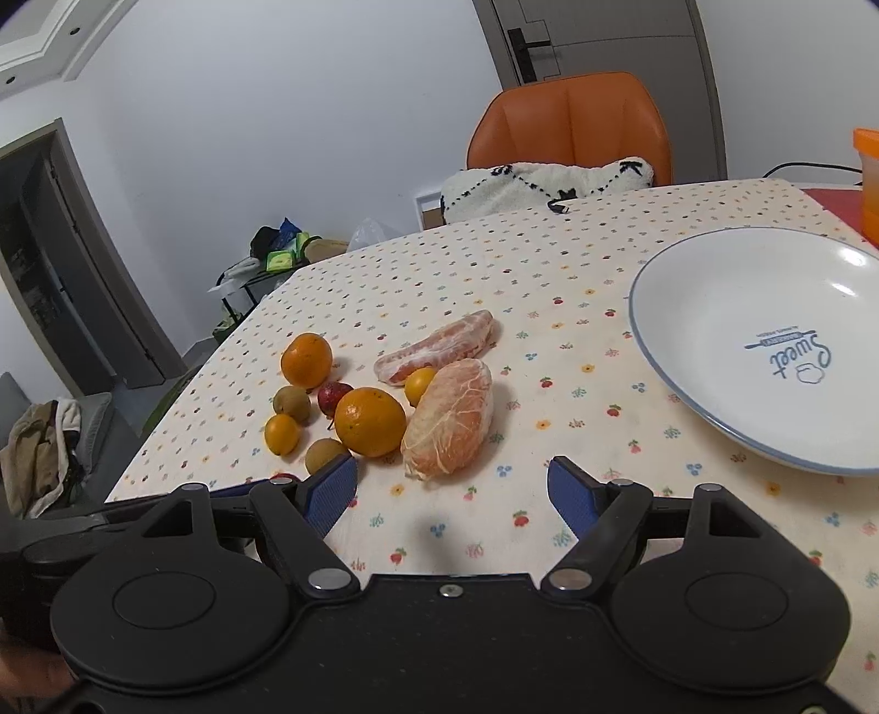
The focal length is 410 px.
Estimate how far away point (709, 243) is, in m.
0.225
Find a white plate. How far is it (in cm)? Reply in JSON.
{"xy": [758, 325], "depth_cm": 19.2}
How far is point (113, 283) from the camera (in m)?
1.922
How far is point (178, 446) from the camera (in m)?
0.295
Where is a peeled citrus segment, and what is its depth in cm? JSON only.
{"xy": [446, 430], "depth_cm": 19.1}
